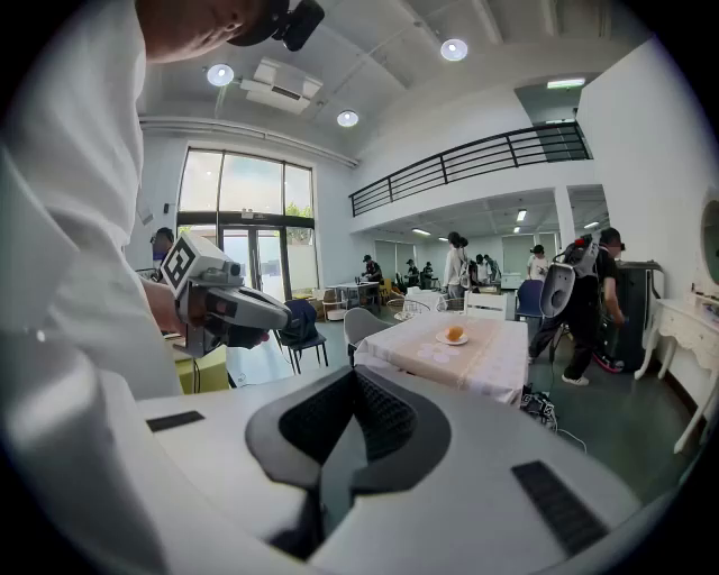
| d(the food at <454, 332>, point <453, 175>) | 12.9 ft |
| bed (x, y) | no bed visible |
| table pixel | <472, 362> |
